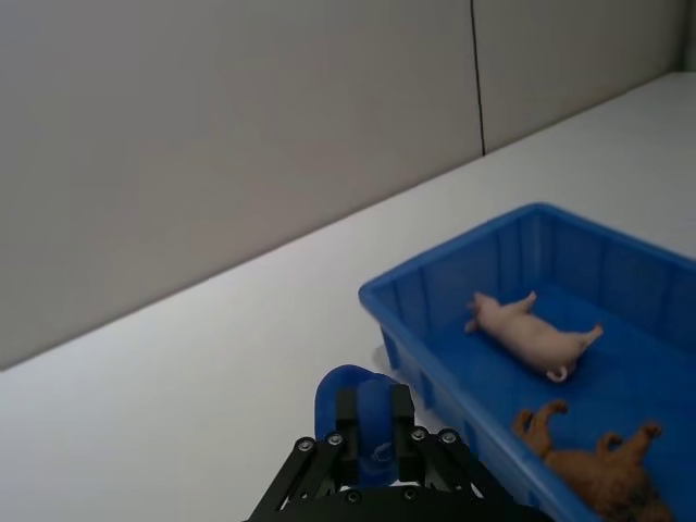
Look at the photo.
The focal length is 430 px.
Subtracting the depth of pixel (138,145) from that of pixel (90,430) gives -7.9 cm.
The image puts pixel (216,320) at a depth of 42.3 cm.
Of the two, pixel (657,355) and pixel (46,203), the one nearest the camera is pixel (657,355).
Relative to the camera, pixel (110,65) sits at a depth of 37.7 cm.
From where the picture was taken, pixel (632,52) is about 67.2 cm away.
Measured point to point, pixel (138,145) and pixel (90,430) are 25.6 cm apart.
